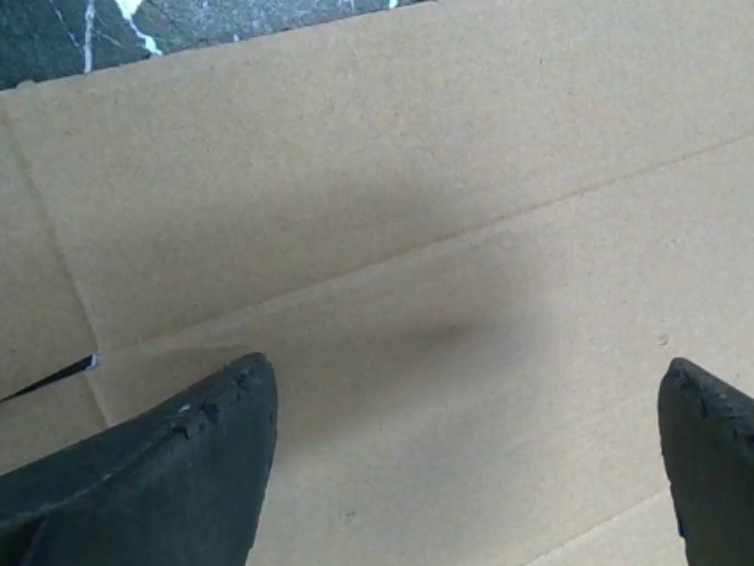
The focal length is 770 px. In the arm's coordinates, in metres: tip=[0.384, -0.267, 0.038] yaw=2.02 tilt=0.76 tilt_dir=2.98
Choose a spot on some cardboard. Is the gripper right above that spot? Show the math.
Cardboard: pixel (466, 198)
Spot straight below the gripper: (423, 338)
Error right in the image ≈ 0.011 m
Error up in the image ≈ 0.029 m
Image right, in the arm's axes = (cos(yaw), sin(yaw)) = (cos(2.02), sin(2.02)) = (-0.434, 0.901)
Image up, in the arm's axes = (-sin(yaw), cos(yaw)) = (-0.901, -0.434)
Move = error right × image right + error up × image up = 0.011 × (-0.434, 0.901) + 0.029 × (-0.901, -0.434) = (-0.031, -0.003) m
Goal = tip + move = (0.384, -0.267) + (-0.031, -0.003) = (0.353, -0.270) m
Distance to move = √((-0.031)² + (-0.003)²) = 0.031 m
Lined up (within 0.02 m)? 0.031 ≥ 0.02, so no
